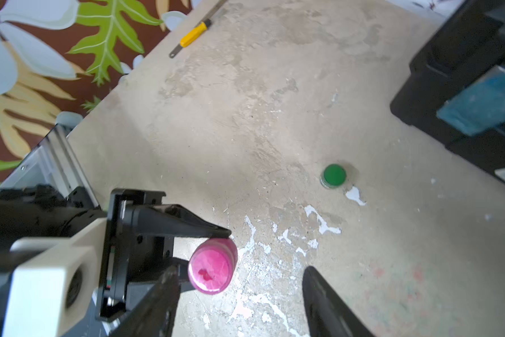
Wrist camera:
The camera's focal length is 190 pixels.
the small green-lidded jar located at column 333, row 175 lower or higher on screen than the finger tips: higher
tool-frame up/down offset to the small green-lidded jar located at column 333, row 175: down: 4.8 cm
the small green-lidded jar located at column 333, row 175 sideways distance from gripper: right: 14.1 cm
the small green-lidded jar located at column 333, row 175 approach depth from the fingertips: 19.4 cm
